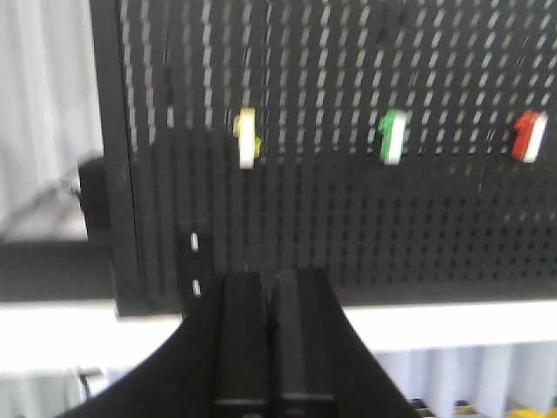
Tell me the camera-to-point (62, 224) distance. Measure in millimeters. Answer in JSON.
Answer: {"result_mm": 466}
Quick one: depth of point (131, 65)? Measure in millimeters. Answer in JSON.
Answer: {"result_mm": 348}
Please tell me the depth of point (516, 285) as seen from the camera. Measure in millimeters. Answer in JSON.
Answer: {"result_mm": 442}
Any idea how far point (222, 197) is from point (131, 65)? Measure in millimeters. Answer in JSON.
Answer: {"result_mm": 132}
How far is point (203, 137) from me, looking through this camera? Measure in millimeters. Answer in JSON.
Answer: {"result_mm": 368}
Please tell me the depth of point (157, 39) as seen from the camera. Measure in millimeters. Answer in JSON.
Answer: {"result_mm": 344}
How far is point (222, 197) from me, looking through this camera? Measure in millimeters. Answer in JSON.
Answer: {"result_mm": 385}
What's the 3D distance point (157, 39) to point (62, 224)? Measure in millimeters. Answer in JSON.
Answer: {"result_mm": 239}
